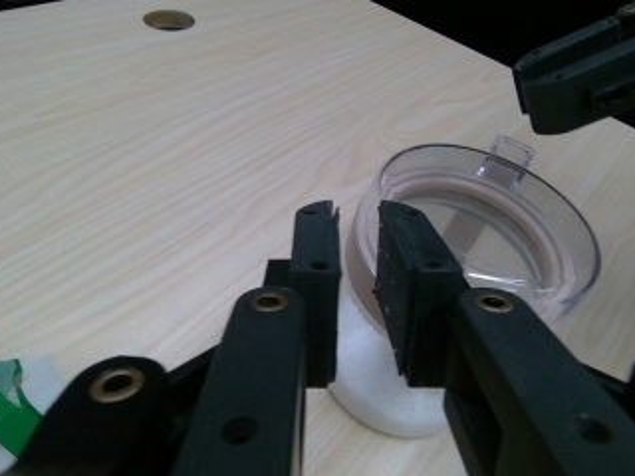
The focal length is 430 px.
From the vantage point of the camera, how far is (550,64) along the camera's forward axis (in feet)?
0.541

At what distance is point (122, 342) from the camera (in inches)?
8.09

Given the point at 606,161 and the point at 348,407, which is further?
the point at 606,161

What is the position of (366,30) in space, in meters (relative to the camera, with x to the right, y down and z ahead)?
(0.055, -0.234, 0.484)

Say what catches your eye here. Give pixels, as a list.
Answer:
- cup (491, 227)

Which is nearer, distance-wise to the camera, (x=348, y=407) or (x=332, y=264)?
(x=332, y=264)

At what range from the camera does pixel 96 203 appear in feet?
0.855

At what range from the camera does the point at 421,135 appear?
358 mm

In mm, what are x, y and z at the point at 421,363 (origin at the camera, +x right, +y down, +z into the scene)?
(20, 24, 81)

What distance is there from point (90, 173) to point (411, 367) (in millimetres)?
262

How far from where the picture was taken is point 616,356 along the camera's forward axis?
238 mm

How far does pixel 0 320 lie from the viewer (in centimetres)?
20.5

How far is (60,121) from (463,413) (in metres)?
0.330

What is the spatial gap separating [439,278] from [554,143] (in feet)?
1.213

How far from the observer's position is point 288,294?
0.076 metres

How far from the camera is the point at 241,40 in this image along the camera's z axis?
1.391 feet

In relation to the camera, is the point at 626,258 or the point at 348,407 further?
the point at 626,258

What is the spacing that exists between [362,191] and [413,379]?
0.744 feet
